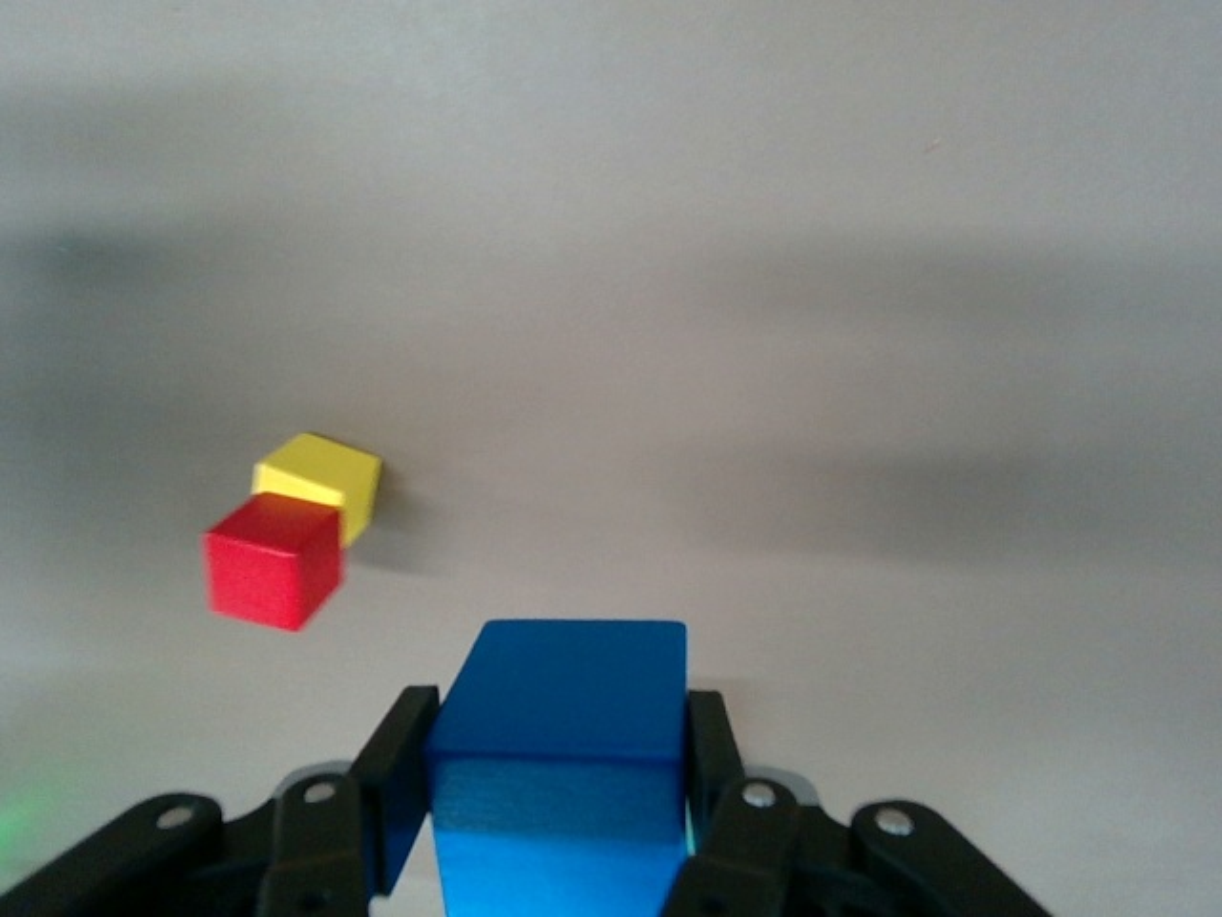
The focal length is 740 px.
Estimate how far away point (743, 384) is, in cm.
38.8
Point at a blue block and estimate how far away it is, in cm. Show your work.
Location: (554, 753)
Edges: (430, 767), (682, 767)
Size in the image = 682 − 430 = 252 px
Actual size ≈ 4.6 cm
Distance from the camera = focal length × actual size / size in the image = 740 × 4.6 / 252 = 13.5 cm
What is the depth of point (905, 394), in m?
0.378
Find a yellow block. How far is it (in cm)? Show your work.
Location: (316, 469)
Edges: (275, 451), (371, 507)
Size in the image = √((371 − 275)² + (507 − 451)²) = 111 px
Actual size ≈ 6.2 cm
Distance from the camera = focal length × actual size / size in the image = 740 × 6.2 / 111 = 41.3 cm
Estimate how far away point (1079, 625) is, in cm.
41.7
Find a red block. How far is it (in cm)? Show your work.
Location: (273, 554)
Edges: (203, 544), (343, 575)
Size in the image = √((343 − 203)² + (575 − 544)²) = 143 px
Actual size ≈ 7.1 cm
Distance from the camera = focal length × actual size / size in the image = 740 × 7.1 / 143 = 36.7 cm
